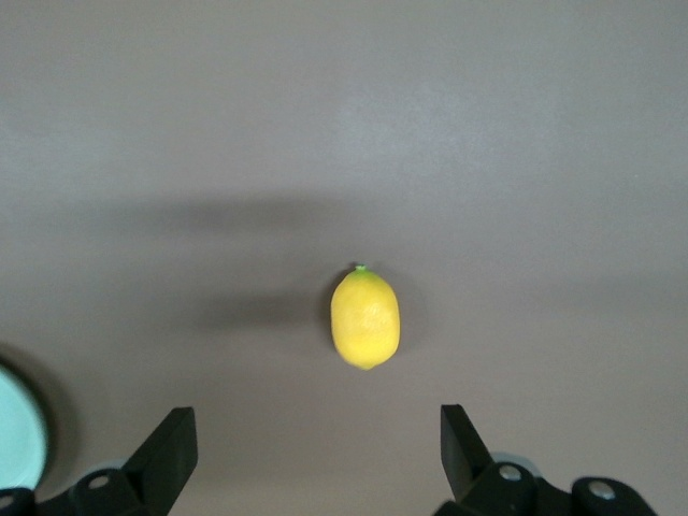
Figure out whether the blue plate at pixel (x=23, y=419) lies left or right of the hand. Left.
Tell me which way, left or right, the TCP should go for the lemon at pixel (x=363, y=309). Right.
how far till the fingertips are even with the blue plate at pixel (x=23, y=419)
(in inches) Approximately 9.3 inches.
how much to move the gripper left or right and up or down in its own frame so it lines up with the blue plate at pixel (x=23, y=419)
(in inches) 12.1 inches left; 5.0 inches down.
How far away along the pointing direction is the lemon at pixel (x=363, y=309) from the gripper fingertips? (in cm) Approximately 19.0 centimetres.
